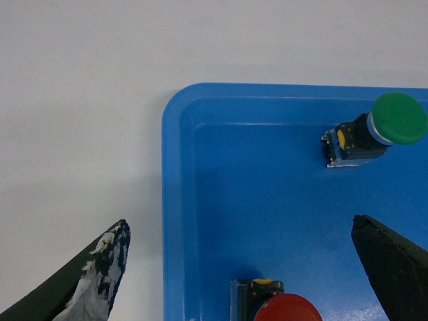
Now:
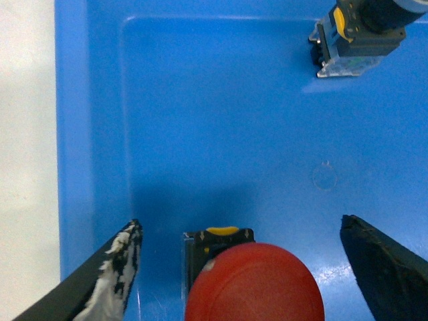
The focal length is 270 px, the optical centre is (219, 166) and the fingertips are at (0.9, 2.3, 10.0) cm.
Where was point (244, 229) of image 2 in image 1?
[277, 281]
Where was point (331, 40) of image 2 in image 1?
[336, 146]
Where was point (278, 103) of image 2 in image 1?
[299, 186]
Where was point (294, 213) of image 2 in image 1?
[309, 268]
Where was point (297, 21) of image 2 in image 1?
[313, 125]
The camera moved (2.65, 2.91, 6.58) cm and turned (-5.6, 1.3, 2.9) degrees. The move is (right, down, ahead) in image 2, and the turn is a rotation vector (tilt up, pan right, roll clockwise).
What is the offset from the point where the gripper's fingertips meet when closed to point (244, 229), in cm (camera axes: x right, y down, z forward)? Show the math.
In image 1: (277, 281)
Lens distortion: small
Without the rotation = (277, 281) rotated by (5.6, -1.3, -2.9) degrees = (274, 248)
Parallax in x = 274 - 244 = 30 px
Pixels from centre = 274 - 219 = 55 px
Depth = (focal length · move right - pixels from centre · move ahead) / parallax = (270 · 2.65 - 55 · 6.58) / 30 = (715.5 - 361.9) / 30 = 353.6 / 30 = 11.8 cm
Right of the camera = (x - centre x) · depth / focal length = (244 - 219) · 11.8 / 270 = 1.1 cm
Down from the camera = (y - centre y) · depth / focal length = (229 - 166) · 11.8 / 270 = 2.8 cm
From the fingertips = (right, down, depth) - fingertips = (1.1, 2.8, 11.8) - (0.9, 2.3, 10.0) = (0.2, 0.5, 1.8) cm
Would closing now pinch that exact spot? maybe
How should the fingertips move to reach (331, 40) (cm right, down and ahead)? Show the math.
In image 1: (336, 146)
Lens distortion: small
Without the rotation = (336, 146) rotated by (5.6, -1.3, -2.9) degrees = (328, 114)
Parallax in y = 114 - 40 = 74 px
Pixels from centre = 114 - 166 = -52 px
Depth = (focal length · move down - pixels from centre · move ahead) / parallax = (270 · 2.91 - (-52) · 6.58) / 74 = (785.7 - (-342.16)) / 74 = 1127.86 / 74 = 15.2 cm
Right of the camera = (x - centre x) · depth / focal length = (331 - 219) · 15.2 / 270 = 6.3 cm
Down from the camera = (y - centre y) · depth / focal length = (40 - 166) · 15.2 / 270 = -7.1 cm
From the fingertips = (right, down, depth) - fingertips = (6.3, -7.1, 15.2) - (0.9, 2.3, 10.0) = (5.4, -9.4, 5.2) cm
Would closing now pinch that exact spot? no
